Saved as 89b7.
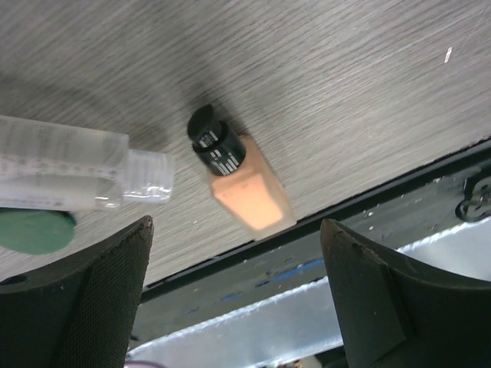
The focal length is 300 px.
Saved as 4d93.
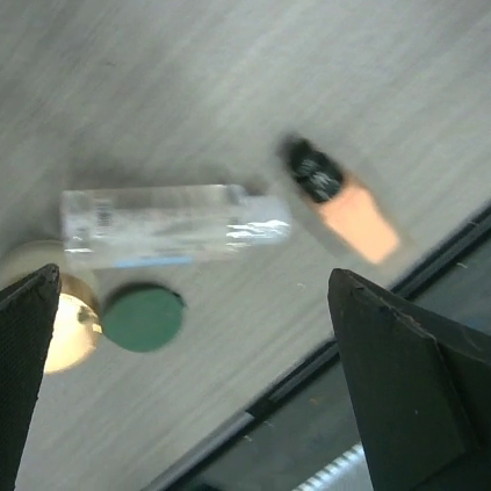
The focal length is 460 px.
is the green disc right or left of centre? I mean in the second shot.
Left.
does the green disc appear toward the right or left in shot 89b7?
Left.
